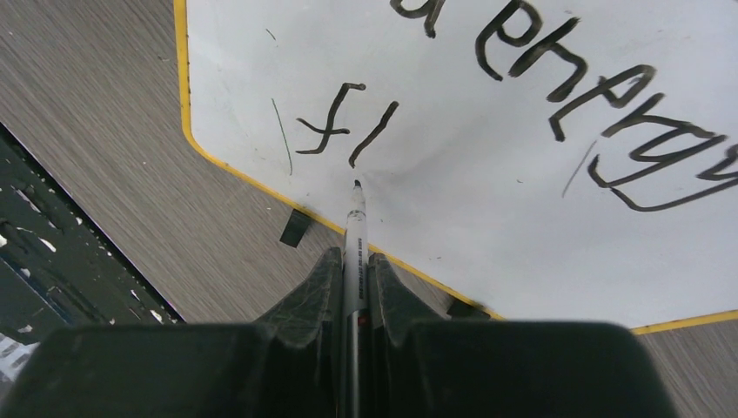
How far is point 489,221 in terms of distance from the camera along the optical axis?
0.198 meters

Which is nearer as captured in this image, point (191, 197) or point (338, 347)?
point (338, 347)

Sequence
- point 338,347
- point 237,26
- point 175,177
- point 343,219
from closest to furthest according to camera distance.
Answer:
point 338,347, point 237,26, point 343,219, point 175,177

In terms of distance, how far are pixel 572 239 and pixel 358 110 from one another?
0.123 metres

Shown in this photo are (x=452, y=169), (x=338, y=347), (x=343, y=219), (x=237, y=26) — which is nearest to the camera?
(x=338, y=347)

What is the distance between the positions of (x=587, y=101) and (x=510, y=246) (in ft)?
0.319

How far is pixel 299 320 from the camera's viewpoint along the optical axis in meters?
0.081

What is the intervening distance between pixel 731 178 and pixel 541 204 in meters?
0.064

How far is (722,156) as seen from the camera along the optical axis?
12.8cm

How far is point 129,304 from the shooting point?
0.283 m

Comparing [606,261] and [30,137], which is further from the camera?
[30,137]

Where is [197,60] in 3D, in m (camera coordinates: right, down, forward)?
(-0.079, -0.072, 0.177)

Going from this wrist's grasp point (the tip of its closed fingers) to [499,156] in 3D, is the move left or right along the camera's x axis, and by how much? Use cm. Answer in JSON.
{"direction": "right", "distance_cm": 6.1}

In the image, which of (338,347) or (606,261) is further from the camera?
(606,261)

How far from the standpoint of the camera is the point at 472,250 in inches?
8.83

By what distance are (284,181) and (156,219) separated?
0.112 metres

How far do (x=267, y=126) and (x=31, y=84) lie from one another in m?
0.188

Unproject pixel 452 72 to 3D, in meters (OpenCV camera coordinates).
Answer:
(0.032, -0.052, 0.139)

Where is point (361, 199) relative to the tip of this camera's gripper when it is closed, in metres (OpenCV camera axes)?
(0.002, -0.025, 0.028)

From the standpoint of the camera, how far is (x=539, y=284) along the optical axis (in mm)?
227

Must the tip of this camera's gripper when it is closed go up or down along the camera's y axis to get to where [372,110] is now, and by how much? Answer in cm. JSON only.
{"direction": "up", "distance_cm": 6.4}

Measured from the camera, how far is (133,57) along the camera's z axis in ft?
0.833

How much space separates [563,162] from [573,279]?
0.089 m

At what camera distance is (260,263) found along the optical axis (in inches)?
11.17

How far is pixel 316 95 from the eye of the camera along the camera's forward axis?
170 mm

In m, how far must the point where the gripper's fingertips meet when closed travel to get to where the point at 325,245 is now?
0.138

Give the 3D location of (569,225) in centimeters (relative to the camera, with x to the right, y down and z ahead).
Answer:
(9.8, 0.5, 17.9)
